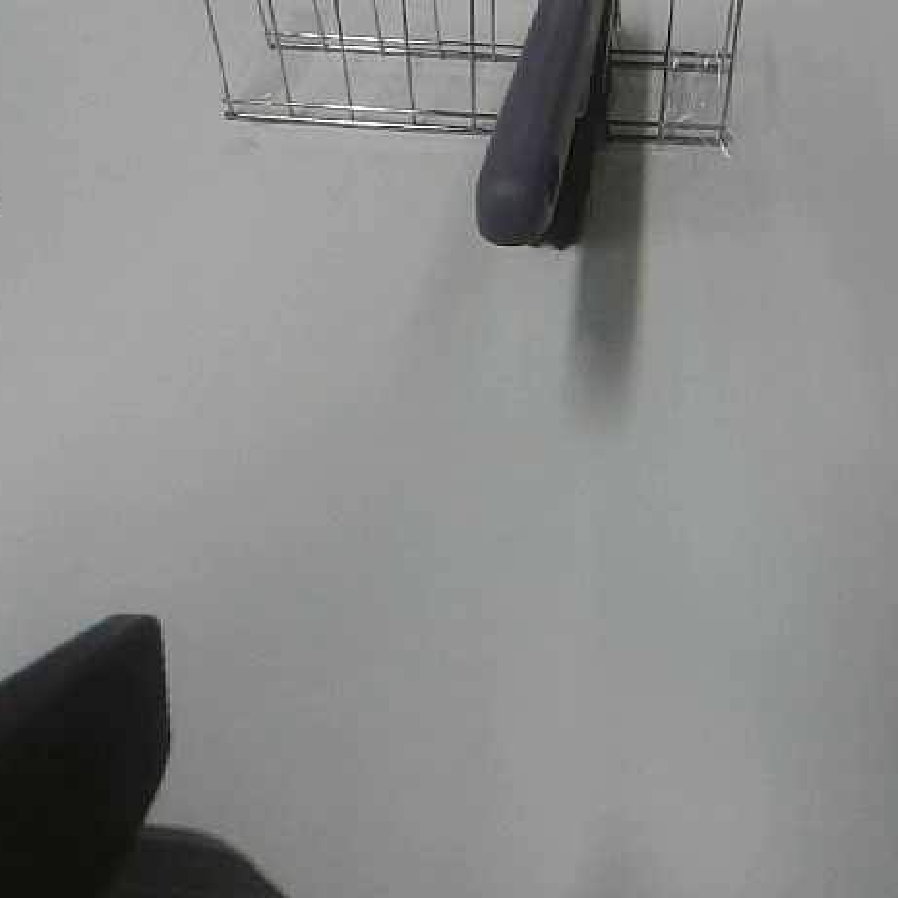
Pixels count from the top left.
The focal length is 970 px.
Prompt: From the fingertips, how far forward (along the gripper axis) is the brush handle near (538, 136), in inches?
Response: 10.3

